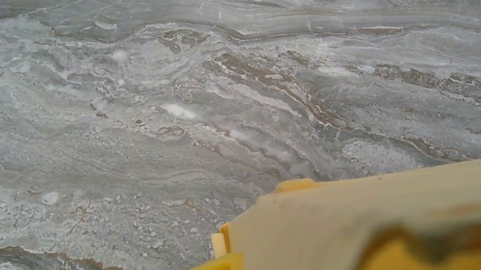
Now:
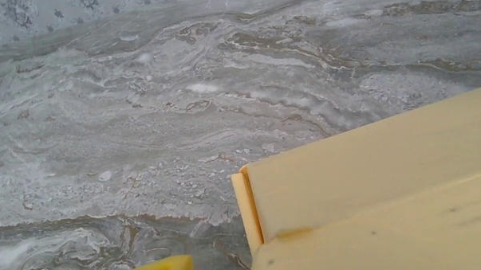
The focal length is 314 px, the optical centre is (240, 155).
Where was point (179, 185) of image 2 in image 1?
[135, 230]
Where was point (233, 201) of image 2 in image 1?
[193, 263]
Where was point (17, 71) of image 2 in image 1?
out of view
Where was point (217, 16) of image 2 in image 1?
[207, 26]
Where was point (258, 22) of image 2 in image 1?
[249, 46]
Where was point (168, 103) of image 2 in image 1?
[138, 121]
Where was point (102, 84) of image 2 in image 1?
[65, 75]
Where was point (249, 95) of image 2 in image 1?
[228, 134]
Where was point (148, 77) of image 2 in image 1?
[120, 82]
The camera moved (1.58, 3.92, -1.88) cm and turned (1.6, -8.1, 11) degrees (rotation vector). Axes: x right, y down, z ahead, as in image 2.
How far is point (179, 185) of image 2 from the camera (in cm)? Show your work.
In image 1: (135, 230)
Lens distortion: small
Without the rotation = (135, 230) rotated by (-1.6, 8.1, -11) degrees = (198, 251)
Disparity in y = 251 - 185 = 66 px
Pixels from centre = 251 - 155 = 96 px
Depth = (focal length * move down - pixels from centre * move ahead) / disparity = (314 * 3.92 - 96 * (-1.88)) / 66 = (1230.88 - (-180.48)) / 66 = 1411.36 / 66 = 21.4 cm
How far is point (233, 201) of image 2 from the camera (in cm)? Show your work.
In image 1: (193, 263)
Lens distortion: small
Without the rotation = (193, 263) rotated by (-1.6, 8.1, -11) degrees = (260, 275)
Disparity in y = 275 - 201 = 74 px
Pixels from centre = 275 - 155 = 120 px
Depth = (focal length * move down - pixels from centre * move ahead) / disparity = (314 * 3.92 - 120 * (-1.88)) / 74 = (1230.88 - (-225.6)) / 74 = 1456.48 / 74 = 19.7 cm
